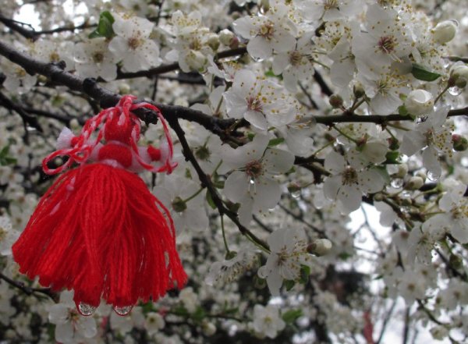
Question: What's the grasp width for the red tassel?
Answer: 4.0 centimetres wide.

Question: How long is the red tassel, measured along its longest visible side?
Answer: close to 5.7 centimetres

